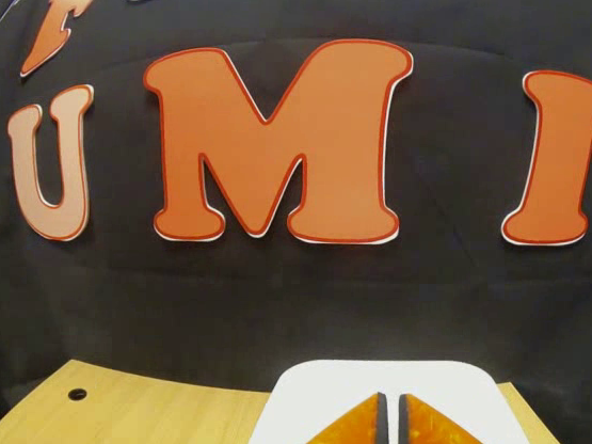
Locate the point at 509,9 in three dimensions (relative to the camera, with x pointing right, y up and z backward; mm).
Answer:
(272, 369, -333)

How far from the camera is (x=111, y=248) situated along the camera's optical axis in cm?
50.8

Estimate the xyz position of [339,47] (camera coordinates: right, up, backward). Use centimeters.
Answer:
(4.0, 25.3, -38.4)

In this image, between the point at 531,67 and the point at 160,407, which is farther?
the point at 160,407

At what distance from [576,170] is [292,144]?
411mm

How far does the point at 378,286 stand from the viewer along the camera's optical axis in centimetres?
46.6

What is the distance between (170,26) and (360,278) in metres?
0.515

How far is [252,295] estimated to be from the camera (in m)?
0.497

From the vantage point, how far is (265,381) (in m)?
0.552

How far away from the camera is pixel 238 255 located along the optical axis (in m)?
0.481

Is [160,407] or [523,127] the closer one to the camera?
[523,127]

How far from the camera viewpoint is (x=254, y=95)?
16.32 inches

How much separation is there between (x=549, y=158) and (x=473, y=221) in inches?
6.28

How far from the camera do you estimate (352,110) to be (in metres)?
0.402

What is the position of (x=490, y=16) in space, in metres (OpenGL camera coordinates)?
(0.241, 0.343, -0.343)

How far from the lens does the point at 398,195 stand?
0.426 m

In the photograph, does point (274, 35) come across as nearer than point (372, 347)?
Yes

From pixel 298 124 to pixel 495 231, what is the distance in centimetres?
31.8

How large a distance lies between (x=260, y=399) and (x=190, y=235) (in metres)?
0.367

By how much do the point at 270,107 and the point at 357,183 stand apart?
15.9cm

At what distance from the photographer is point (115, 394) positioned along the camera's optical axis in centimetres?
54.8
